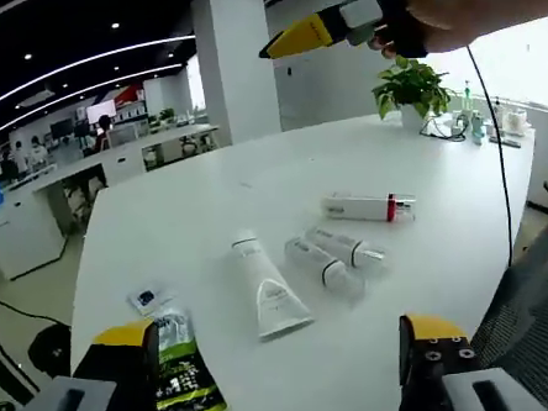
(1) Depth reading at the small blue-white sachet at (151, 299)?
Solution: 31.3 centimeters
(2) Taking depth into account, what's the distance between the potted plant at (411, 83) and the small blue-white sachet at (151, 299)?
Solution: 123.7 centimeters
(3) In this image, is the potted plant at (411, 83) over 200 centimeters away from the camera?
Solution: nope
